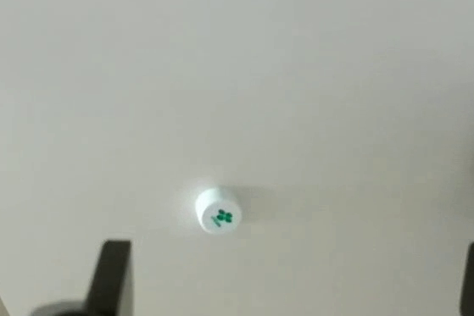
Prompt: Not the length, the width: how wide is the white cap, in cm? A rough figure will do.
Response: 3 centimeters

